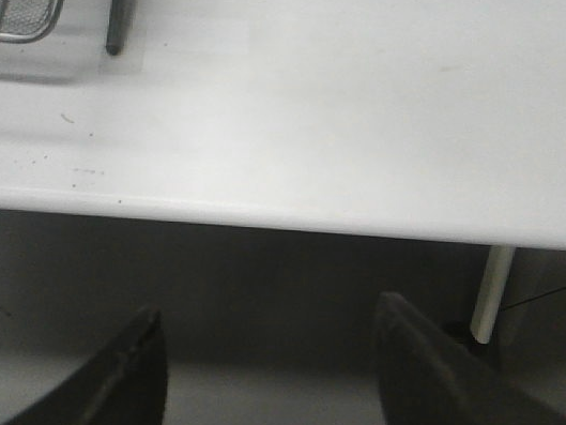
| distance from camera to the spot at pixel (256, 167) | 35.8cm |
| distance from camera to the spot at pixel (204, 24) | 39.2cm |
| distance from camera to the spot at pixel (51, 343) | 102.5cm |
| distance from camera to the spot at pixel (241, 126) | 36.7cm |
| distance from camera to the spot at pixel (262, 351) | 105.1cm |
